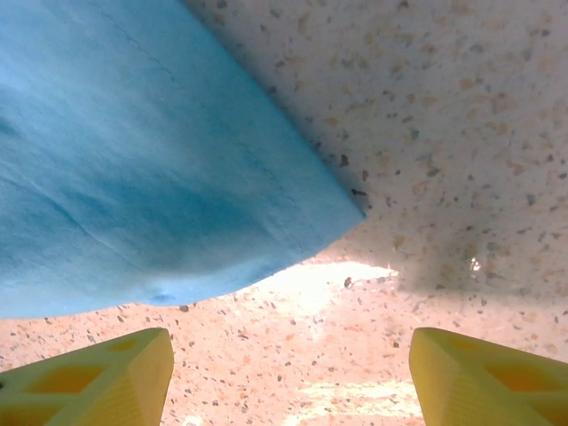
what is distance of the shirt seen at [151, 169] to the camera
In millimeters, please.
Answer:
around 107 mm
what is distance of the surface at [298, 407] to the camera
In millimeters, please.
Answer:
around 135 mm
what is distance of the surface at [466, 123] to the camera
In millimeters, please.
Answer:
around 89 mm
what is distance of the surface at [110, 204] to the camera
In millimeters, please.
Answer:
around 111 mm
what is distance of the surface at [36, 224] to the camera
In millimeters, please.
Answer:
around 115 mm
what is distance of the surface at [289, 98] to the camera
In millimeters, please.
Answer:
around 96 mm
